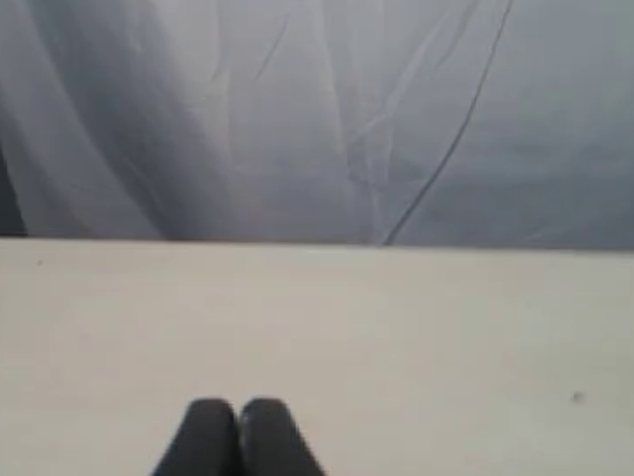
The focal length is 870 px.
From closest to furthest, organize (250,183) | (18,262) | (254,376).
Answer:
(254,376), (18,262), (250,183)

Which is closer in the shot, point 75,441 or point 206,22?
point 75,441

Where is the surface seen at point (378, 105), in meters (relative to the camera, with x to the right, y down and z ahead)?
(0.055, -0.122, 0.808)

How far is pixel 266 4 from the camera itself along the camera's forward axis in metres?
0.777

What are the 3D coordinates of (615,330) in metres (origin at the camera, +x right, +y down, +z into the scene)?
(0.196, 0.061, 0.606)

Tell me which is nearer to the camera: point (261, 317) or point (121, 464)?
point (121, 464)

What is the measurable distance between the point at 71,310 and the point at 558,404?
1.045 feet

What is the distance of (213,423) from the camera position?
0.106 m

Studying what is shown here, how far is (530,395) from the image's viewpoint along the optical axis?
20.84 inches

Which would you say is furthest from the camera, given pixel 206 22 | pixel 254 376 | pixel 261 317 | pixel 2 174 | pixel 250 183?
pixel 2 174

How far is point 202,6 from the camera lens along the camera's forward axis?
0.783m

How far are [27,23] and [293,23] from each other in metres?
0.288

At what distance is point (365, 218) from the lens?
0.859 meters

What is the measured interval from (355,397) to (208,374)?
0.294 feet

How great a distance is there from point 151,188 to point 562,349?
0.478 metres

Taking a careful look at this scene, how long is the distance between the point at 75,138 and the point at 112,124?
61 millimetres

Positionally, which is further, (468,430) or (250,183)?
(250,183)

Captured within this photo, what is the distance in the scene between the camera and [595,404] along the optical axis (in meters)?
0.526

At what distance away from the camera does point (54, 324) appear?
0.573m

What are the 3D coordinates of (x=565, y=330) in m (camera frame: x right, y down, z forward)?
(0.164, 0.061, 0.603)

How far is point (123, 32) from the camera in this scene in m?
0.814

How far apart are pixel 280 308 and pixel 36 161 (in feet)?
1.482

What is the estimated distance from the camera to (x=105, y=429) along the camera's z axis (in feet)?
1.550
